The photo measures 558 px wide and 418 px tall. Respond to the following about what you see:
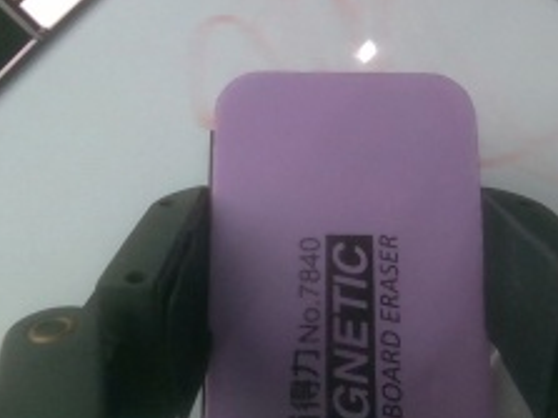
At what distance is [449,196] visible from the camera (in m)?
0.091

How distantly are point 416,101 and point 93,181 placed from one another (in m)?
0.075

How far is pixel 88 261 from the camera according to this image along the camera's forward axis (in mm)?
123

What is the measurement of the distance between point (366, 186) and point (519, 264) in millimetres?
27

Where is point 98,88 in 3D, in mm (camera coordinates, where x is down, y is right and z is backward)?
(-29, -43, -130)

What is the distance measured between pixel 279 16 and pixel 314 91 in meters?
0.045

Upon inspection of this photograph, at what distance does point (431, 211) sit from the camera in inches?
3.56

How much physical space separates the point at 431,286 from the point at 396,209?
1.4cm

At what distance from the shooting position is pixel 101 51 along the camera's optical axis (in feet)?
0.432

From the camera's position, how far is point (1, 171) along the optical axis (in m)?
0.127

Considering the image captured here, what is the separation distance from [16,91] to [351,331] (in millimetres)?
99

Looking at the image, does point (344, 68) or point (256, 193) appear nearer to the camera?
point (256, 193)

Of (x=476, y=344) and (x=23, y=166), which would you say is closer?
(x=476, y=344)

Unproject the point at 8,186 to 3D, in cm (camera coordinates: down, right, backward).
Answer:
(-0.5, -6.2, -12.7)

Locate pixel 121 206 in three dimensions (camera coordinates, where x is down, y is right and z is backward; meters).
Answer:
(-0.001, -0.036, -0.125)

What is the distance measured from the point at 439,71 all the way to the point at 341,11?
28mm

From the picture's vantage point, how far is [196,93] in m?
0.130

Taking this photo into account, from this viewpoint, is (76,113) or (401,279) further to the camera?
(76,113)

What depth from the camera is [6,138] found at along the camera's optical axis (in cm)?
12.9

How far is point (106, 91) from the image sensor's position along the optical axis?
0.130m

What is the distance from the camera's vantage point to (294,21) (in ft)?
0.435
